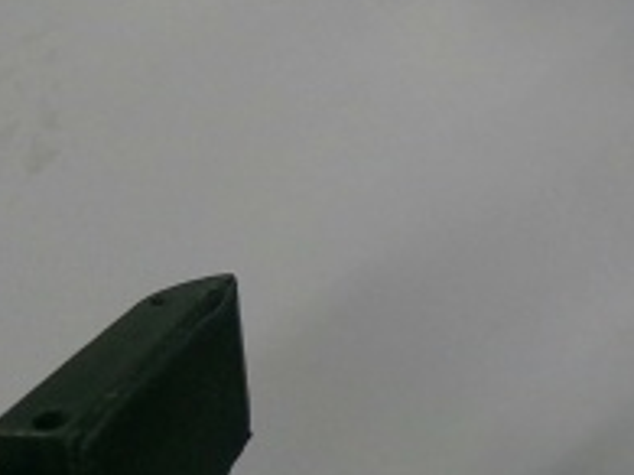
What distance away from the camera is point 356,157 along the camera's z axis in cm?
23.1

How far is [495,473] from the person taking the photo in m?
0.152

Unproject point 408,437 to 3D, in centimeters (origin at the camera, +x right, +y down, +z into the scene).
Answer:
(2.2, 4.8, 16.6)

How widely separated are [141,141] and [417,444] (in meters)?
0.163

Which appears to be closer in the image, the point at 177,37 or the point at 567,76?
the point at 567,76

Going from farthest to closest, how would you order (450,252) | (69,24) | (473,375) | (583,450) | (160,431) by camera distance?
1. (69,24)
2. (450,252)
3. (473,375)
4. (583,450)
5. (160,431)

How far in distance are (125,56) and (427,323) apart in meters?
0.195

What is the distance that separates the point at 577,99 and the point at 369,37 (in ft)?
0.289

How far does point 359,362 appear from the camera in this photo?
0.605 feet

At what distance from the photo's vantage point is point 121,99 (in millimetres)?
298

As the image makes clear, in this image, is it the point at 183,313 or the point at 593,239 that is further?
the point at 593,239

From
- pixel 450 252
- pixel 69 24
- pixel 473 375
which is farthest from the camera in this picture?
pixel 69 24

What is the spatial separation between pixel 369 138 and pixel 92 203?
0.324ft

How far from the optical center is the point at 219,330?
94mm

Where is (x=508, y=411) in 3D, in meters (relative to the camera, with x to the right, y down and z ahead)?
(0.045, 0.041, 0.160)

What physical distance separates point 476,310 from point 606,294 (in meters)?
0.034

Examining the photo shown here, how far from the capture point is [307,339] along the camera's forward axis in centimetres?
19.5

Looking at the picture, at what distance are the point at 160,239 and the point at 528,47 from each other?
13.7 centimetres

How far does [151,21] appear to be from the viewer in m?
0.326

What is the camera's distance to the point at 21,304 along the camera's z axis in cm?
24.5

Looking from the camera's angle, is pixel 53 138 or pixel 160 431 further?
pixel 53 138

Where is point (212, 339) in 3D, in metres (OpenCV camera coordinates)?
(-0.012, 0.013, 0.092)

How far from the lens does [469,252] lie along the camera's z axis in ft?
0.631
